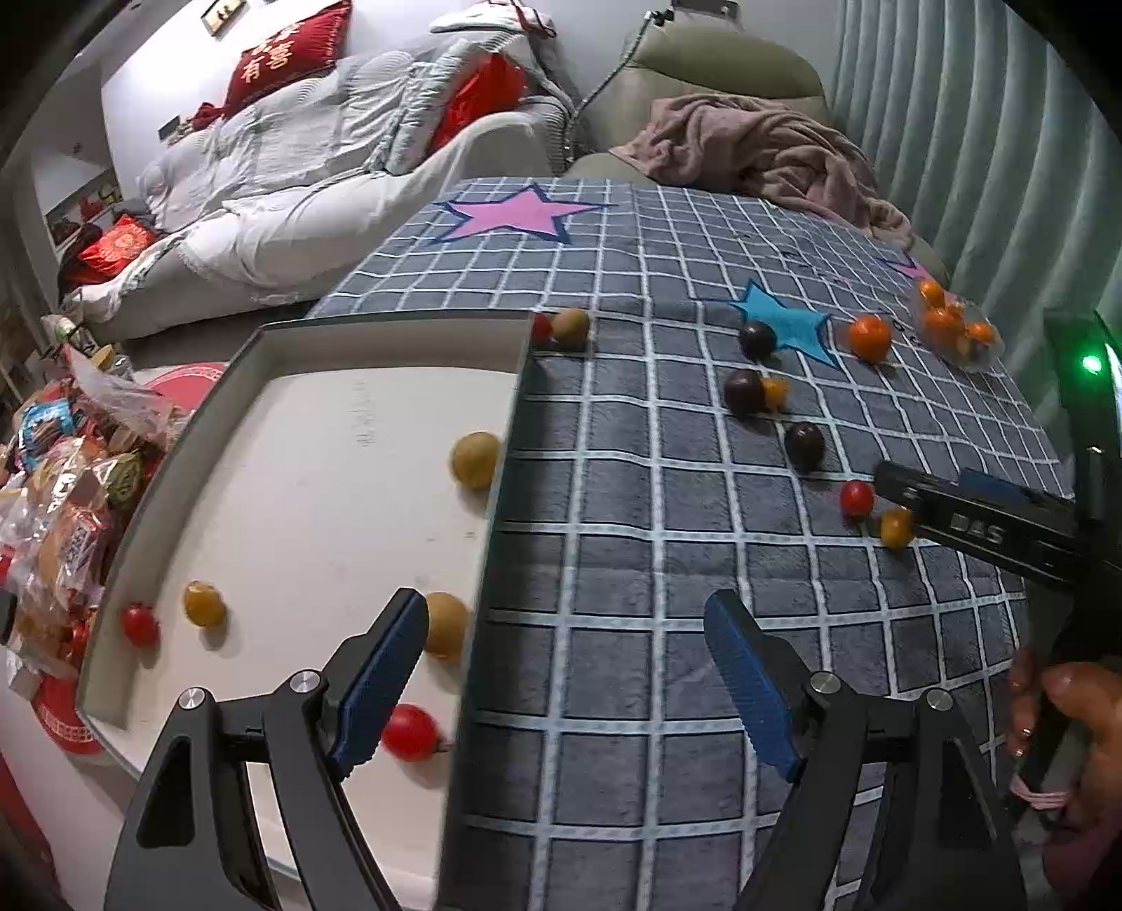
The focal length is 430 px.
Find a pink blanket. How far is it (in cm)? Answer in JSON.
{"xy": [758, 155], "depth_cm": 71.0}
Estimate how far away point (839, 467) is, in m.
0.217
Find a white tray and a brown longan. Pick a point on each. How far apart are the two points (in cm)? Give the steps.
White tray: at (281, 351), depth ≈ 25.9 cm
Brown longan: at (475, 460), depth ≈ 19.2 cm
Difference in the image plane ≈ 18.9 cm
Depth difference = 25.9 - 19.2 = 6.7 cm
Total distance = √(difference in the image plane² + depth difference²) = √(18.9² + 6.7²) = 20.1 cm
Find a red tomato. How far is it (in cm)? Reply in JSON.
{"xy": [411, 731], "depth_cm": 12.4}
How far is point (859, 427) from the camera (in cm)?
23.6
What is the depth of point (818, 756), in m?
0.052
